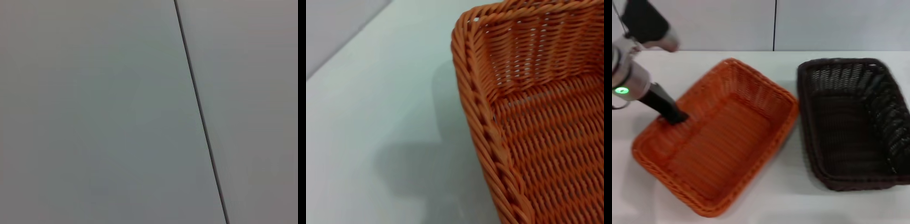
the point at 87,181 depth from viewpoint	29.5 centimeters
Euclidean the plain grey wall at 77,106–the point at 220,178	15.7 centimeters
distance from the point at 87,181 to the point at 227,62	18.9 centimeters
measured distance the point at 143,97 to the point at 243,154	11.6 centimeters
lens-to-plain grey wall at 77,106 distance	31.3 centimeters
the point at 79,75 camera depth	32.0 centimeters
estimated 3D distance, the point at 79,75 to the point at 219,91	14.5 centimeters
